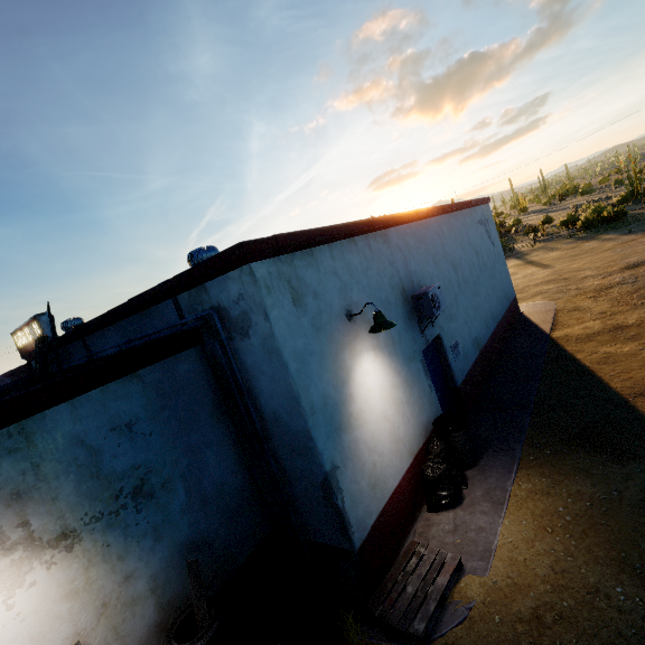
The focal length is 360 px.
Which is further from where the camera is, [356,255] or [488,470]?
[488,470]

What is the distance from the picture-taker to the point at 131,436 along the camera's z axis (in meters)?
4.54

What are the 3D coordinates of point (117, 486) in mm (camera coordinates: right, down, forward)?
(-2414, 1921, 4339)

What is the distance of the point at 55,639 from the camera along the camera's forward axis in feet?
12.3

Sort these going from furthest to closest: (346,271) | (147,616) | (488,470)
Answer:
(488,470), (346,271), (147,616)

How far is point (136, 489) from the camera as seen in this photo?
448 cm

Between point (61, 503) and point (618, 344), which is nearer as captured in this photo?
point (61, 503)

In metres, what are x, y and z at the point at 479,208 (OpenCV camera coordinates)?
(5.93, -4.30, 13.22)

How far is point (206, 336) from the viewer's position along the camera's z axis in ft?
17.5

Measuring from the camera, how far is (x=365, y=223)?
6.46 meters

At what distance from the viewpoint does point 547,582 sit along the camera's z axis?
4411mm

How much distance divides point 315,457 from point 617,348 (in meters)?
9.08

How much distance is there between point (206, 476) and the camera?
5.18 metres

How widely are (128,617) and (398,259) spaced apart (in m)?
6.76

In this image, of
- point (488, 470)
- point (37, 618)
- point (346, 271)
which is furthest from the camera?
point (488, 470)

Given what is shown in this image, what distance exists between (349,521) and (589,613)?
2.73 m

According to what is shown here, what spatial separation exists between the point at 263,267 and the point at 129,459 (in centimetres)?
287

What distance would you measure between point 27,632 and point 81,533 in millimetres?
824

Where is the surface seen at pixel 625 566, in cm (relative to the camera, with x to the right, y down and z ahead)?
(359, 287, 430)

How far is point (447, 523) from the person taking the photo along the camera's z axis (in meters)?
5.79

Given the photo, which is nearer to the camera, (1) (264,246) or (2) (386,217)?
(1) (264,246)

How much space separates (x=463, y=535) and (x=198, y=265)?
5.49m

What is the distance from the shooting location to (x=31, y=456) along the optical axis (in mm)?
3813
